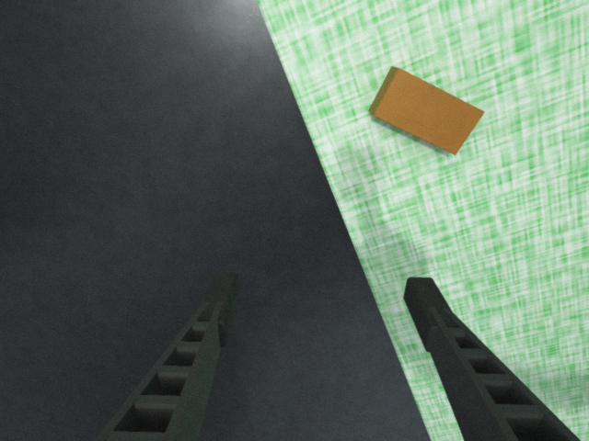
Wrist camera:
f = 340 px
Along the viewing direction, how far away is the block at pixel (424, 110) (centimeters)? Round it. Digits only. 24
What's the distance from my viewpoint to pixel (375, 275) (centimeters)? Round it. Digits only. 34
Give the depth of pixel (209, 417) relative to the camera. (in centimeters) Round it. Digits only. 170
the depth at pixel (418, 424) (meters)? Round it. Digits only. 1.68
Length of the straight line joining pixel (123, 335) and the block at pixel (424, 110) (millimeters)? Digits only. 1580
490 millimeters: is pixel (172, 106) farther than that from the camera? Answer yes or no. Yes.
